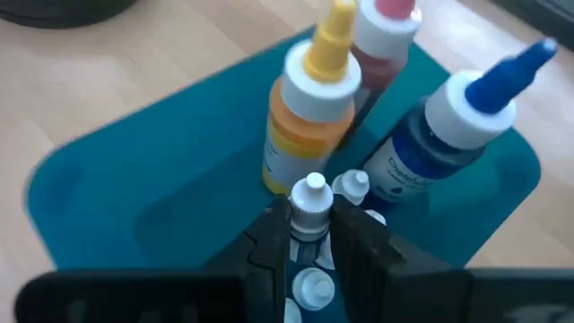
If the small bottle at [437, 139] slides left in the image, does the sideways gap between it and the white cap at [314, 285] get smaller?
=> yes
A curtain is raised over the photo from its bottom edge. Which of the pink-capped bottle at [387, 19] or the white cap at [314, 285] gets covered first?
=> the white cap
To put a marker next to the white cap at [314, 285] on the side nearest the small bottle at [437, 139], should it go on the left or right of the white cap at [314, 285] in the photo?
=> right
